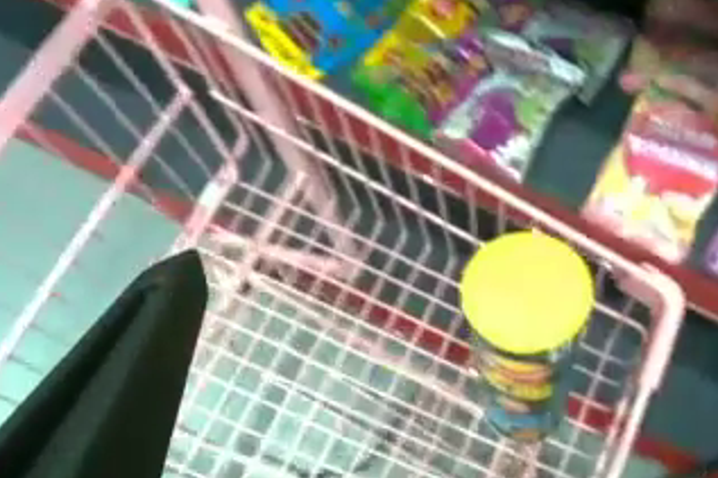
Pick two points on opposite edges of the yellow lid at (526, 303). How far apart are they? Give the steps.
Physical span ≈ 6.9 cm
Endpoints: (526, 232), (526, 354)
Span in pixels = 354 - 232 = 122 px
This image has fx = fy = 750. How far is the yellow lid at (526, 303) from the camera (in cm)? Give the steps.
Distance = focal length · physical span / span in pixels = 750 · 6.9 / 122 = 42.4 cm
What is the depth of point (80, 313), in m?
1.23
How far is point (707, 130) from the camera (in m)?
0.74
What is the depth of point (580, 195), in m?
0.75
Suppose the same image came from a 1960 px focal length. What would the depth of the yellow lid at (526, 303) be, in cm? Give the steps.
Distance = focal length · physical span / span in pixels = 1960 · 6.9 / 122 = 110.9 cm
